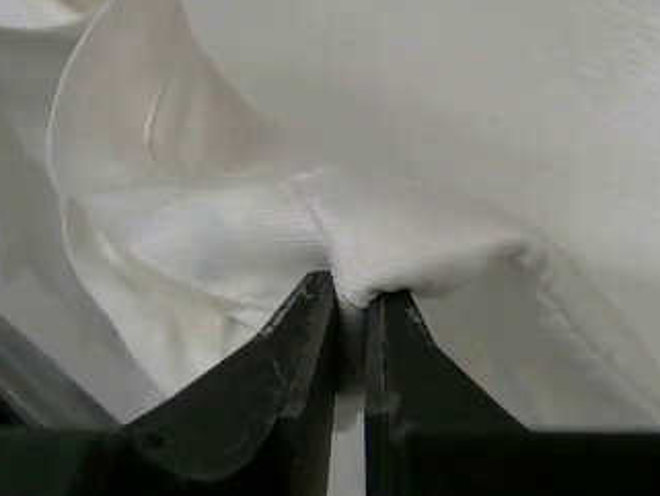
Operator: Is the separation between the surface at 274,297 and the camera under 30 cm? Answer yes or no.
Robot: yes
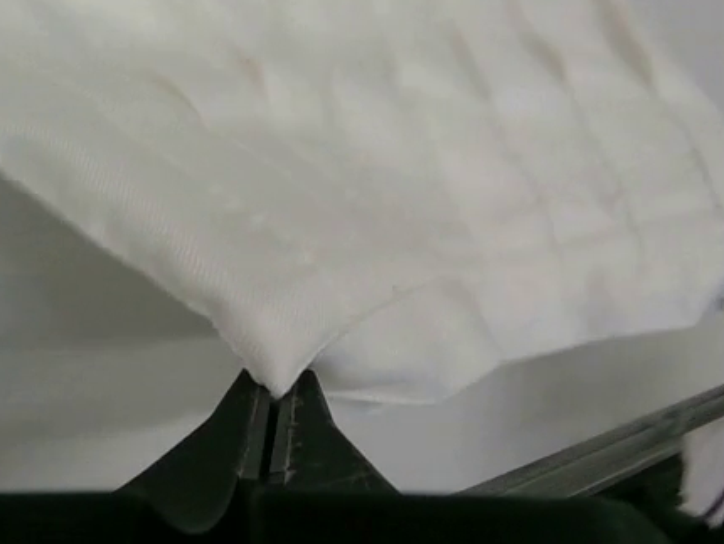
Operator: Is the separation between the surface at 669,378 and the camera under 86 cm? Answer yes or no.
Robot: yes
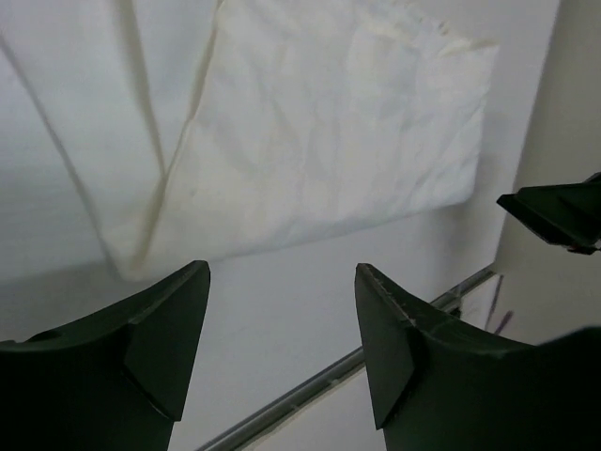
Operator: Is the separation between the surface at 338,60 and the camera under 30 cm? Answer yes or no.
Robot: yes
